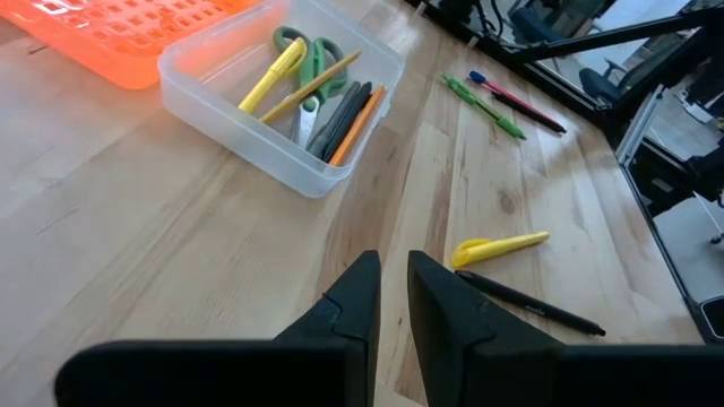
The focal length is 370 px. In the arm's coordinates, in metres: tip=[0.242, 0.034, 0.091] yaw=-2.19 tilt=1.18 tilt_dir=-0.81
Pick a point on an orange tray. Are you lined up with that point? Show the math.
Orange tray: pixel (114, 34)
Spot straight below the gripper: (297, 382)
Offset right in the image ≈ -0.166 m
Offset up in the image ≈ 0.198 m
Image right, in the arm's axes = (cos(yaw), sin(yaw)) = (cos(-2.19), sin(-2.19)) = (-0.580, -0.814)
Image up, in the arm's axes = (-sin(yaw), cos(yaw)) = (0.814, -0.580)
Move = offset right × image right + offset up × image up = -0.166 × (-0.580, -0.814) + 0.198 × (0.814, -0.580) = (0.257, 0.020) m
Target = tip + move = (0.242, 0.034) + (0.257, 0.020) = (0.499, 0.054) m
Distance to move = √(0.257² + 0.020²) = 0.258 m
Lined up (within 0.02 m)? 0.258 ≥ 0.02, so no
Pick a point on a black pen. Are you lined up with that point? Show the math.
Black pen: pixel (514, 299)
Spot straight below the gripper: (297, 382)
Offset right in the image ≈ 0.159 m
Offset up in the image ≈ 0.083 m
Image right, in the arm's axes = (cos(yaw), sin(yaw)) = (cos(-2.19), sin(-2.19)) = (-0.580, -0.814)
Image up, in the arm's axes = (-sin(yaw), cos(yaw)) = (0.814, -0.580)
Move = offset right × image right + offset up × image up = 0.159 × (-0.580, -0.814) + 0.083 × (0.814, -0.580) = (-0.025, -0.178) m
Target = tip + move = (0.242, 0.034) + (-0.025, -0.178) = (0.217, -0.144) m
Distance to move = √((-0.025)² + (-0.178)²) = 0.180 m
Lined up (within 0.02 m)? 0.180 ≥ 0.02, so no
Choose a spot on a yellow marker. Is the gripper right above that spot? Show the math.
Yellow marker: pixel (476, 249)
Spot straight below the gripper: (297, 382)
Offset right in the image ≈ 0.126 m
Offset up in the image ≈ 0.114 m
Image right, in the arm's axes = (cos(yaw), sin(yaw)) = (cos(-2.19), sin(-2.19)) = (-0.580, -0.814)
Image up, in the arm's axes = (-sin(yaw), cos(yaw)) = (0.814, -0.580)
Move = offset right × image right + offset up × image up = 0.126 × (-0.580, -0.814) + 0.114 × (0.814, -0.580) = (0.020, -0.169) m
Target = tip + move = (0.242, 0.034) + (0.020, -0.169) = (0.262, -0.135) m
Distance to move = √(0.020² + (-0.169)²) = 0.170 m
Lined up (within 0.02 m)? 0.170 ≥ 0.02, so no
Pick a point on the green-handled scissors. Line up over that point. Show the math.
Green-handled scissors: pixel (312, 67)
Spot straight below the gripper: (297, 382)
Offset right in the image ≈ -0.029 m, after correcting for the viewing angle (in raw pixels, the point is right of the landing spot)
Offset up in the image ≈ 0.257 m
Image right, in the arm's axes = (cos(yaw), sin(yaw)) = (cos(-2.19), sin(-2.19)) = (-0.580, -0.814)
Image up, in the arm's axes = (-sin(yaw), cos(yaw)) = (0.814, -0.580)
Move = offset right × image right + offset up × image up = -0.029 × (-0.580, -0.814) + 0.257 × (0.814, -0.580) = (0.226, -0.125) m
Target = tip + move = (0.242, 0.034) + (0.226, -0.125) = (0.468, -0.091) m
Distance to move = √(0.226² + (-0.125)²) = 0.258 m
Lined up already (within 0.02 m)? 0.258 ≥ 0.02, so no
